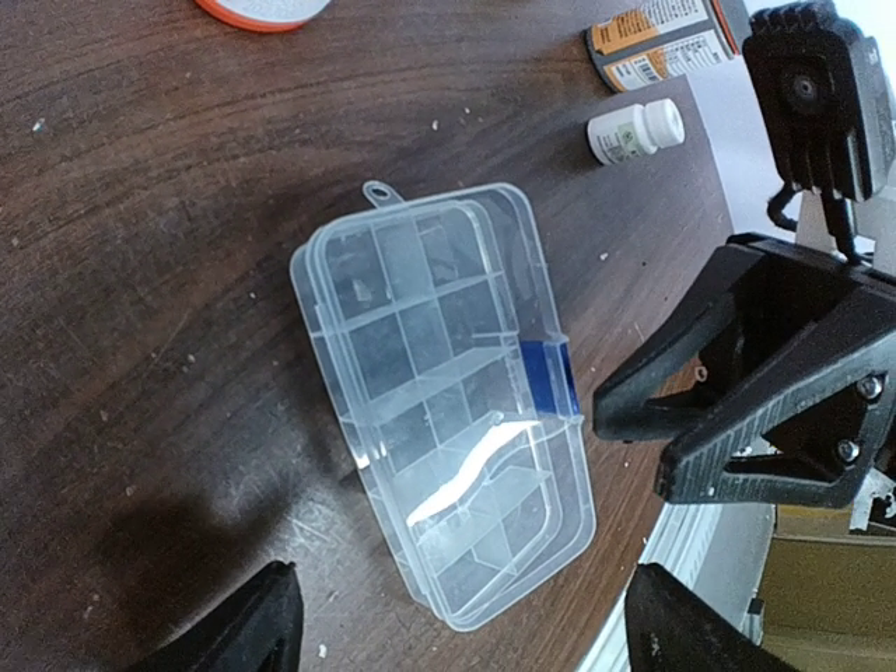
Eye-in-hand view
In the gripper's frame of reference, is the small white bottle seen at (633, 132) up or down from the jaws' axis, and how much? Up: 4.0 in.
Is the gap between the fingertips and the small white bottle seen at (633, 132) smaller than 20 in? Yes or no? Yes.
